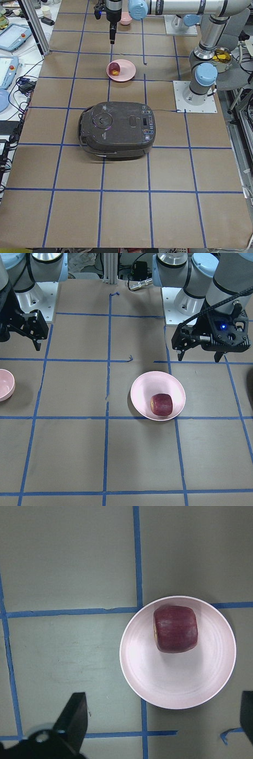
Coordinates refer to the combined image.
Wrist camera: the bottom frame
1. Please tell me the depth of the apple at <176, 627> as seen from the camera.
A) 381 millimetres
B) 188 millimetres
A
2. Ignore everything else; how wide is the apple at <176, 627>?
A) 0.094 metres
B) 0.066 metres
B
